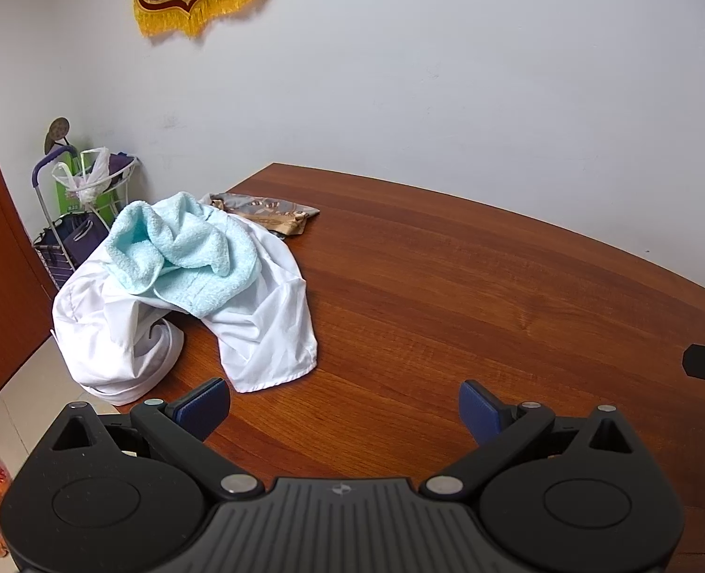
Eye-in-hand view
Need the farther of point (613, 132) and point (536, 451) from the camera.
That would be point (613, 132).

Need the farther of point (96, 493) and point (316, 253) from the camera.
That would be point (316, 253).

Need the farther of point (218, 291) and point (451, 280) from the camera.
That would be point (451, 280).

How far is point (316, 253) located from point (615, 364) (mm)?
Straight line: 499 millimeters.

